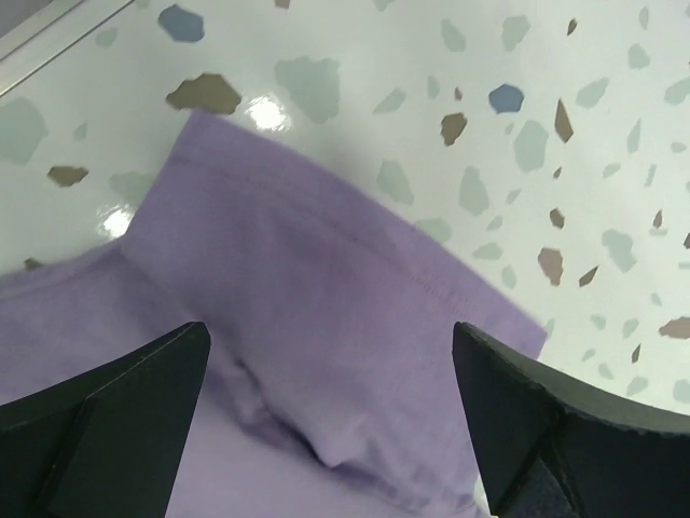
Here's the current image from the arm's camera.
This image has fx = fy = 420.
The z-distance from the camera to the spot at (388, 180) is 0.18 m.
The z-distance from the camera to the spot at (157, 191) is 0.16 m.
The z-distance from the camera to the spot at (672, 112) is 0.19 m.
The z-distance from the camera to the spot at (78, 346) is 0.17 m.
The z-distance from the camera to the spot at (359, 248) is 0.18 m.
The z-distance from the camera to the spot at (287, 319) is 0.19 m.
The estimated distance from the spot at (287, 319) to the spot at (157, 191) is 0.07 m.
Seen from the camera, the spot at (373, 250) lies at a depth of 0.18 m.
